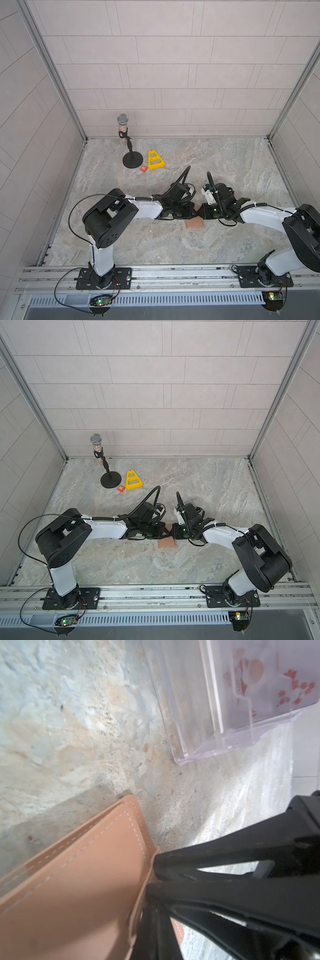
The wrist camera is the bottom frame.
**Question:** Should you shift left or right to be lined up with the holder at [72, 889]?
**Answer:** left

